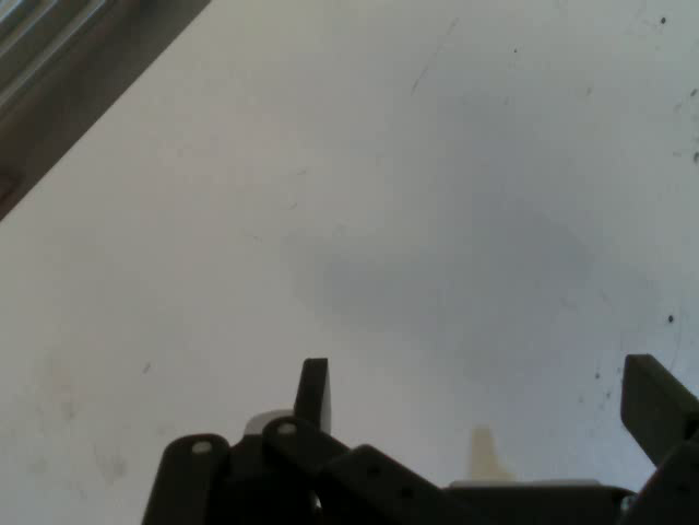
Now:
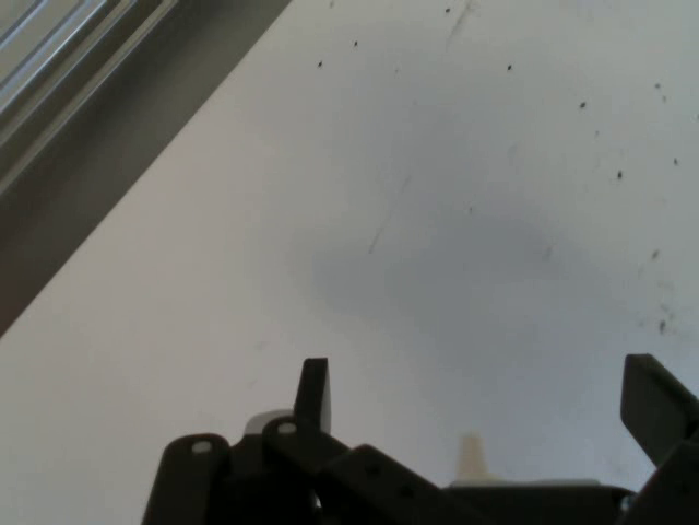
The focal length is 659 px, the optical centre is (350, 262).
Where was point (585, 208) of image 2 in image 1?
[628, 50]
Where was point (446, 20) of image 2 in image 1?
out of view
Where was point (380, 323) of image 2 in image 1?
[420, 154]
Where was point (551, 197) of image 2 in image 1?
[594, 40]
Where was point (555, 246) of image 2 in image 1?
[596, 84]
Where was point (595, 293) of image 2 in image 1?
[632, 127]
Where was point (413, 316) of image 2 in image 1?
[452, 148]
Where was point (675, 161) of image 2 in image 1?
out of view
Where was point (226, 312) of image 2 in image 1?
[272, 143]
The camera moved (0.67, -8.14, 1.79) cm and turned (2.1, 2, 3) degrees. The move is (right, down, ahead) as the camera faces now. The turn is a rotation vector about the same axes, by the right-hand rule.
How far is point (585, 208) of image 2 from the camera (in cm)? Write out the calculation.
Same point in image 1: (628, 50)
Lens distortion: small
With the camera's turn undone = (628, 50) rotated by (-2.1, -2, -3) degrees = (588, 66)
Shift in y = 66 − 208 = -142 px
Pixels from centre = 66 − 262 = -196 px
Depth = (focal length × move down − pixels from centre × move ahead) / shift = (659 × (-8.14) − (-196) × 1.79) / (-142) = (-5364.26 − (-350.84)) / (-142) = -5013.42 / (-142) = 35.3 cm
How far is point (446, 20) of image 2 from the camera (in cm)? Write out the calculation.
Same point in image 1: out of view, so can't triangulate
Depth by eye ≈ 42.1 cm
